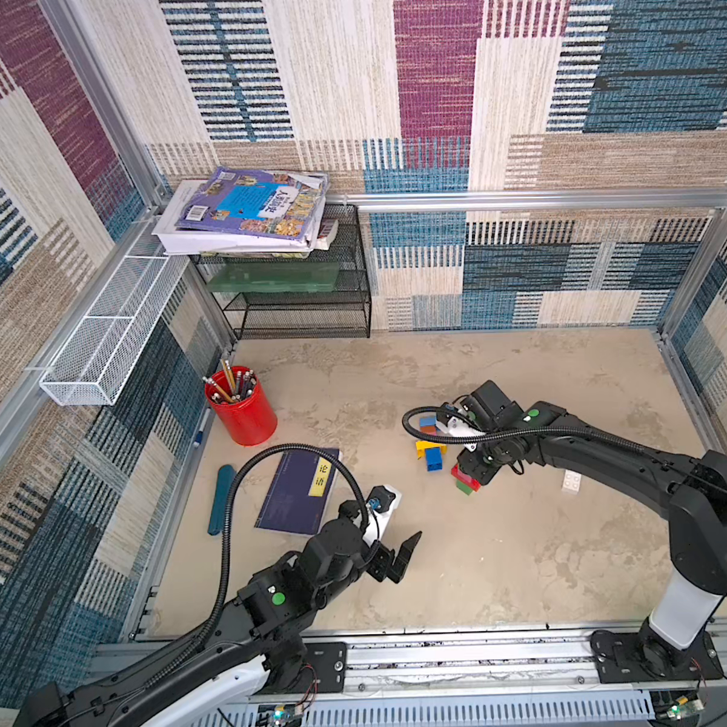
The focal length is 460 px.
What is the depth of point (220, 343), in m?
1.24
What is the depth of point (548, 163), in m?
0.92
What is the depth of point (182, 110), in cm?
82.3
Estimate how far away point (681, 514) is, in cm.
45.8
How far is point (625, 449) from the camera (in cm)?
54.7
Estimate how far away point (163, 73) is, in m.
0.78
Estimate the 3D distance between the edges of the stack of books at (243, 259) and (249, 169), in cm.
21.5
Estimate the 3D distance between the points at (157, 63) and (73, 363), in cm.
51.5
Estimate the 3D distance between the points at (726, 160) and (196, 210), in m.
1.02
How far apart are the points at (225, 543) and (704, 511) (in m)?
0.56
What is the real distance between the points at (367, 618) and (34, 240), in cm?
78.3
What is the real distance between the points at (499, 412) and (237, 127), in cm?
70.7
